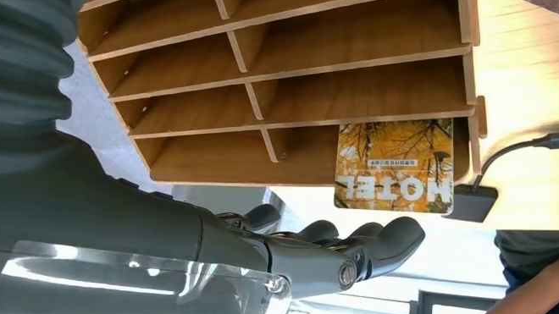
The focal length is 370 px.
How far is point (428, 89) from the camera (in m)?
0.156
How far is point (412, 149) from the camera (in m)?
0.165
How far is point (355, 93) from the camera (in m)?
0.170
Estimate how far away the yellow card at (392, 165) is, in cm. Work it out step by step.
Physical size ≈ 5.3 cm
Endpoints: (335, 165), (454, 165)
Apparent size = 454 - 335 = 119 px
Depth = focal length × physical size / apparent size = 370 × 5.3 / 119 = 16.5 cm
